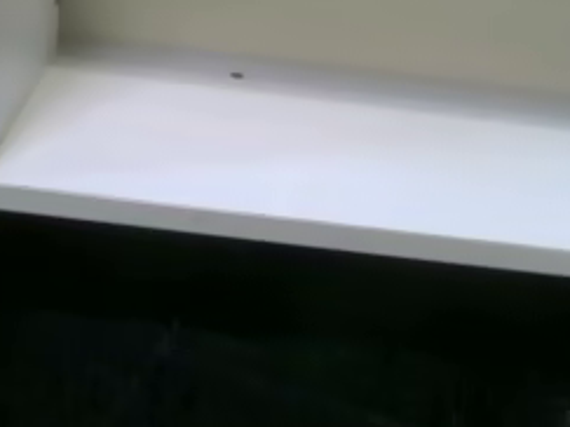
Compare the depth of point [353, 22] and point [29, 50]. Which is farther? point [353, 22]
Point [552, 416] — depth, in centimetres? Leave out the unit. 37.1
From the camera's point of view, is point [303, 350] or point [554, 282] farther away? point [554, 282]
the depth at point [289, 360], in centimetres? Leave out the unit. 37.5
